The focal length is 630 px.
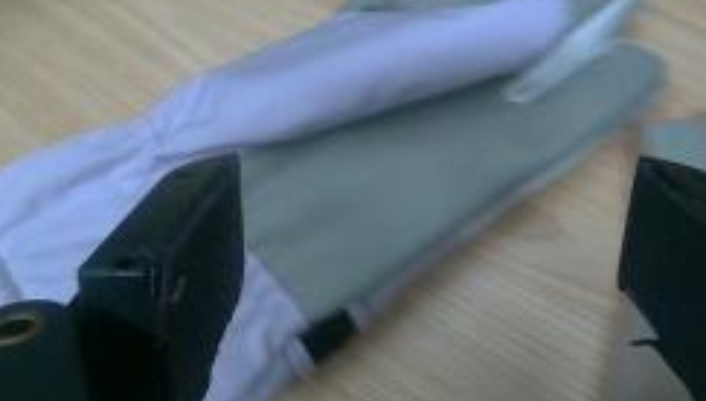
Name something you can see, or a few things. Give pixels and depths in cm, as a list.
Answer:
- purple glove (338, 135): 20.0 cm

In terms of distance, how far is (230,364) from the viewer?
6.70 inches

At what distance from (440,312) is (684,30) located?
6.03 inches

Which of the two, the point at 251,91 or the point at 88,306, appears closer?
the point at 88,306

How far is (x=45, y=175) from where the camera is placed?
0.19m

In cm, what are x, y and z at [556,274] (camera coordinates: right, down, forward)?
(6.6, 2.4, 20.3)

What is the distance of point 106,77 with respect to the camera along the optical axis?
0.26 m

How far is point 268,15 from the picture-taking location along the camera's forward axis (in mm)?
266

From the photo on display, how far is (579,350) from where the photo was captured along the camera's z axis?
19.2 cm

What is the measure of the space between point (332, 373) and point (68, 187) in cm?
9.8

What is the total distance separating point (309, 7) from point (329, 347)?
0.15 m

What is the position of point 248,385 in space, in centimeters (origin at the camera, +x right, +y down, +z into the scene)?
(-2.8, 4.9, 17.0)

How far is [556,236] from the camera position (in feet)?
0.69

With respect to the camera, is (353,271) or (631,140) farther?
(631,140)

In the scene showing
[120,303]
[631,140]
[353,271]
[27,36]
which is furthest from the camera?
[27,36]

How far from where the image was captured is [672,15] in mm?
249

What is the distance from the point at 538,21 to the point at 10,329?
159mm

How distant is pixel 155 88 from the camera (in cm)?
25.3
